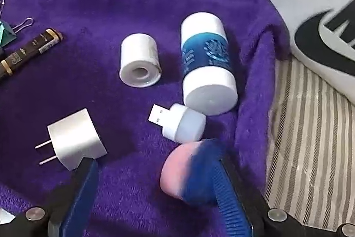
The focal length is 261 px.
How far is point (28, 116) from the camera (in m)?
0.19
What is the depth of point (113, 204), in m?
0.15
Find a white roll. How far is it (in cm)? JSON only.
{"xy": [139, 60], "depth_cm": 18.0}
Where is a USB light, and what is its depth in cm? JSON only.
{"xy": [181, 121], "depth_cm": 15.4}
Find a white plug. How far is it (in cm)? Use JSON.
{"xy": [77, 132], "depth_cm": 15.0}
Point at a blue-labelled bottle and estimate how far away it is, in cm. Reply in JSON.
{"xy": [208, 63], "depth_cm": 16.3}
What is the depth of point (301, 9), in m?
0.17
